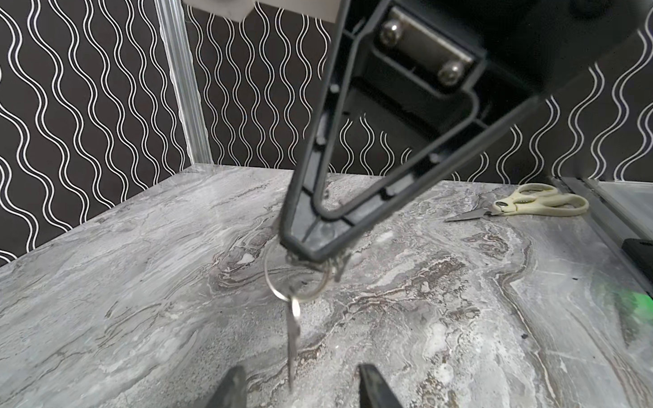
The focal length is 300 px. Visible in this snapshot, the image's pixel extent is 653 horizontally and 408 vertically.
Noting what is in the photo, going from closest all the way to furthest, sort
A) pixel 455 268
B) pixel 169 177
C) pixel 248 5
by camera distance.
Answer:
pixel 248 5, pixel 455 268, pixel 169 177

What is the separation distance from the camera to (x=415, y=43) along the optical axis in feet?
0.31

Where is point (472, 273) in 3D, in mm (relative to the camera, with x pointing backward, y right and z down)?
(-331, 152, 69)

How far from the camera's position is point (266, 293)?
310 millimetres

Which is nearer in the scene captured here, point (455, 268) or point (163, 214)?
point (455, 268)

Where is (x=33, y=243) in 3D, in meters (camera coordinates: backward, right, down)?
(-0.424, -0.447, 0.056)

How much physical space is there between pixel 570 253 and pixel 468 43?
365 mm

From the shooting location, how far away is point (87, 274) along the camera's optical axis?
0.34 m

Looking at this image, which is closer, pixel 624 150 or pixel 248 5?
pixel 248 5

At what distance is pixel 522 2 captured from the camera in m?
0.08

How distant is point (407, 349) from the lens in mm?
250

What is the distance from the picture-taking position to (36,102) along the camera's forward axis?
42.1 centimetres

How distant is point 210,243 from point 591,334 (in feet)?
1.32

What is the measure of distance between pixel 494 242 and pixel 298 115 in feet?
1.41

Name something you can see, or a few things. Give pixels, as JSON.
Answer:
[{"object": "key ring", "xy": [276, 291]}]

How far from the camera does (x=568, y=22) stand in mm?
76

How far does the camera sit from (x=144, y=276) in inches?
13.22

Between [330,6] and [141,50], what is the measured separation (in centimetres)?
62.1
